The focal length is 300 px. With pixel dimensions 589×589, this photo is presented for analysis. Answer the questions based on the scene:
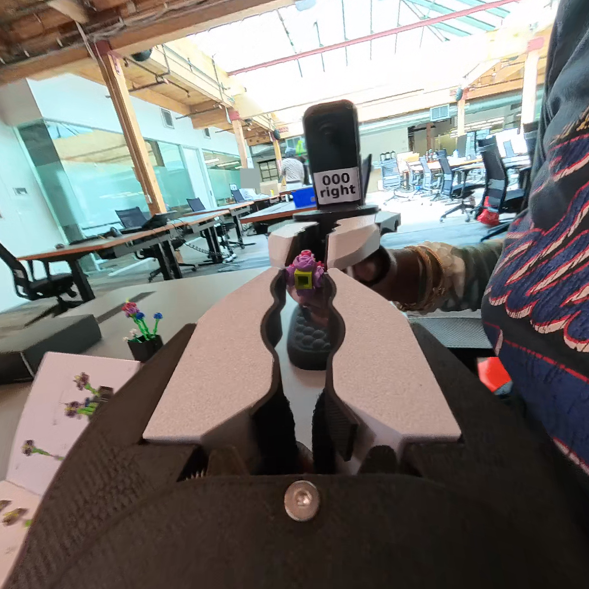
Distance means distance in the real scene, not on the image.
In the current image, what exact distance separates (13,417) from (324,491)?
1.438 ft

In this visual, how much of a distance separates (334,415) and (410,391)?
0.063 ft

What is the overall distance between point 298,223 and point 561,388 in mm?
179

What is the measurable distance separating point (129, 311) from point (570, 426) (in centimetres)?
45.0

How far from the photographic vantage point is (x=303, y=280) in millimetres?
141

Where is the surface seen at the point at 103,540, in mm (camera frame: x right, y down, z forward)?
(-28, 37, 47)

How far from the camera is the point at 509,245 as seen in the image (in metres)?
0.184

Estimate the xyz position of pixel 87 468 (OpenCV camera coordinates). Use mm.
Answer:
(-39, 33, 59)

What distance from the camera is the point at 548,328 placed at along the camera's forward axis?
130 millimetres

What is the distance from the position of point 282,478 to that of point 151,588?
0.022 m

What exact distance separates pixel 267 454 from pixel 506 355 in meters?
0.164

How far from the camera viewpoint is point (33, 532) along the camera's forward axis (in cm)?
5.1

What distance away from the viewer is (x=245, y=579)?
0.138 ft

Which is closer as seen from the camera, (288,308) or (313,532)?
(313,532)

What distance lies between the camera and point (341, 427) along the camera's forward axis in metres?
0.071

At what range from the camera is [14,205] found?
451.9cm

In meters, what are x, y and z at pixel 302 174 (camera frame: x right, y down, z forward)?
(0.138, -1.806, 4.424)

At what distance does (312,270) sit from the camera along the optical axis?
139 mm

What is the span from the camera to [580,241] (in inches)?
4.97
